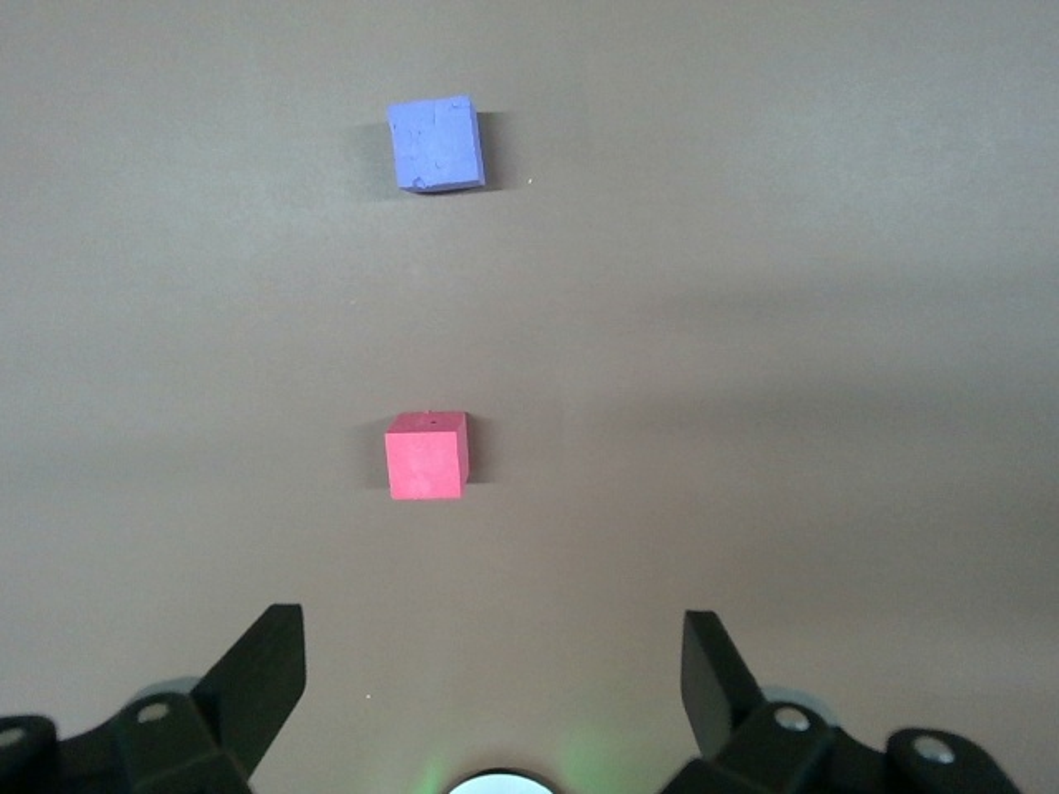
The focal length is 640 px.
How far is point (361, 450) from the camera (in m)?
0.593
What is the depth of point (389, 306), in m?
0.559
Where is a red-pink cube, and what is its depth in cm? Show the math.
Location: (427, 455)
Edges: (426, 411), (426, 500)
Span in the image = 500 - 411 = 89 px
Real span ≈ 7.9 cm
Distance from the camera = focal length × real span / span in the image = 640 × 7.9 / 89 = 56.8 cm
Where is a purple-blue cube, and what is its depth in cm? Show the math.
Location: (436, 146)
Edges: (392, 151), (481, 141)
Span in the image = √((481 - 392)² + (151 - 141)²) = 90 px
Real span ≈ 6.6 cm
Distance from the camera = focal length × real span / span in the image = 640 × 6.6 / 90 = 46.9 cm
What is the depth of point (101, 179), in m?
0.533
